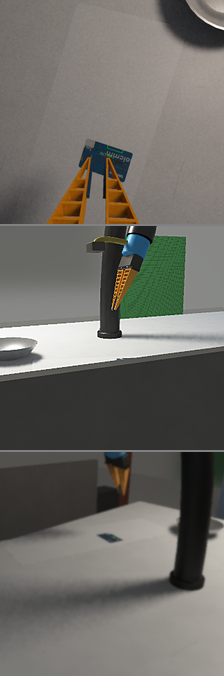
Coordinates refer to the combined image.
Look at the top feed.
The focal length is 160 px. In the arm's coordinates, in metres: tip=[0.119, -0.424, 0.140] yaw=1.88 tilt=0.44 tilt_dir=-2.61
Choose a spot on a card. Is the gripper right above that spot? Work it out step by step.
Card: at (106, 151)
Going straight down, the gripper lands at: (110, 136)
Gap right in the picture ~ -0.006 m
Gap up in the picture ~ -0.026 m
Picture right, in the arm's axes = (cos(yaw), sin(yaw)) = (cos(1.88), sin(1.88)) = (-0.304, 0.953)
Picture up, in the arm's axes = (-sin(yaw), cos(yaw)) = (-0.953, -0.304)
Move = gap right * picture right + gap up * picture up = -0.006 * (-0.304, 0.953) + (-0.026) * (-0.953, -0.304) = (0.027, 0.002) m
Goal = tip + move = (0.119, -0.424) + (0.027, 0.002) = (0.146, -0.422) m
Distance to move = sqrt(0.027**2 + 0.002**2) = 0.027 m
Lined up (within 0.02 m)? 0.027 >= 0.02, so no
